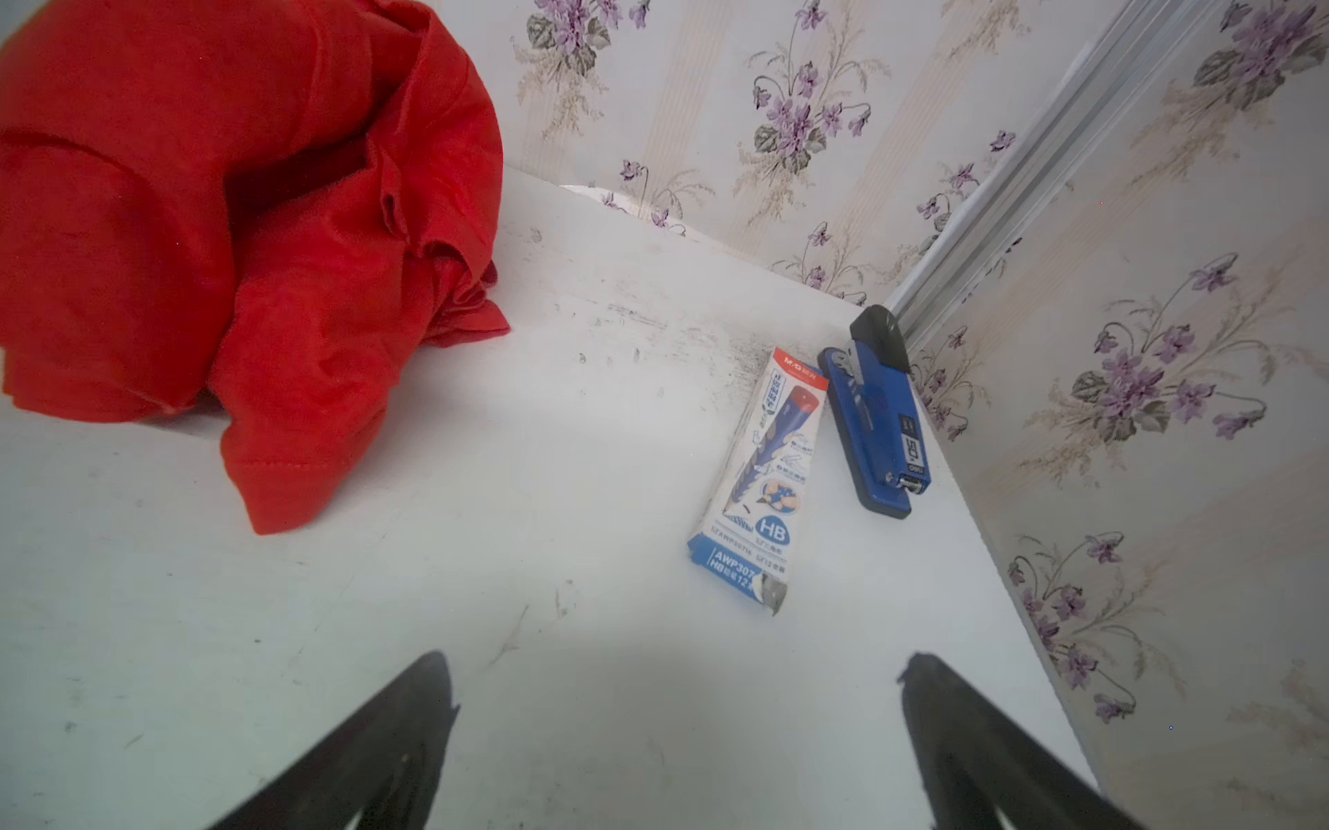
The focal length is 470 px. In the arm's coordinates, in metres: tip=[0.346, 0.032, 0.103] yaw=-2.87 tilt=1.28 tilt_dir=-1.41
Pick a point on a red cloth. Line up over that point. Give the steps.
Red cloth: at (251, 157)
Going straight down, the gripper lands at: (570, 776)
Error right in the picture ≈ -0.152 m
Error up in the picture ≈ 0.141 m
Picture right, in the arm's axes = (cos(yaw), sin(yaw)) = (cos(-2.87), sin(-2.87)) = (-0.963, -0.268)
Picture up, in the arm's axes = (-sin(yaw), cos(yaw)) = (0.268, -0.963)
Move = error right × picture right + error up × picture up = -0.152 × (-0.963, -0.268) + 0.141 × (0.268, -0.963) = (0.184, -0.095) m
New position = tip + move = (0.346, 0.032) + (0.184, -0.095) = (0.530, -0.063) m
Distance to move = √(0.184² + (-0.095)²) = 0.207 m
Lined up before the move (within 0.02 m)? 0.207 ≥ 0.02, so no
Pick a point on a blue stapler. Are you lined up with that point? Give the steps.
Blue stapler: at (869, 393)
Going straight down, the gripper lands at: (570, 776)
Error right in the picture ≈ 0.175 m
Error up in the picture ≈ 0.212 m
Picture right, in the arm's axes = (cos(yaw), sin(yaw)) = (cos(-2.87), sin(-2.87)) = (-0.963, -0.268)
Picture up, in the arm's axes = (-sin(yaw), cos(yaw)) = (0.268, -0.963)
Move = error right × picture right + error up × picture up = 0.175 × (-0.963, -0.268) + 0.212 × (0.268, -0.963) = (-0.112, -0.251) m
New position = tip + move = (0.346, 0.032) + (-0.112, -0.251) = (0.234, -0.219) m
Distance to move = √((-0.112)² + (-0.251)²) = 0.275 m
Lined up (within 0.02 m)? 0.275 ≥ 0.02, so no
